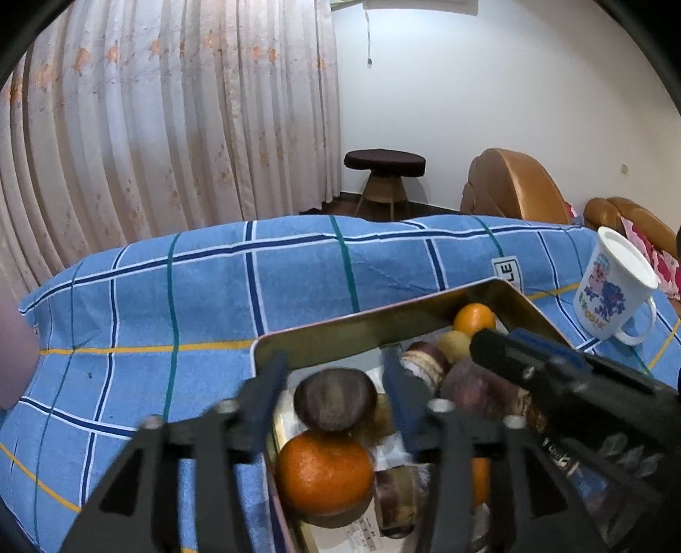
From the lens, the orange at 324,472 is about 92 millimetres away.
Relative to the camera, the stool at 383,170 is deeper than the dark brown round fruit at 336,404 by 1580 millimetres.
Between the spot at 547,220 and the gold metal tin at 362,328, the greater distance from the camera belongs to the spot at 547,220.
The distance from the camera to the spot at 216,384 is 169 millimetres.
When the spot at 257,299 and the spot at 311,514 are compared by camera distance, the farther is the spot at 257,299.
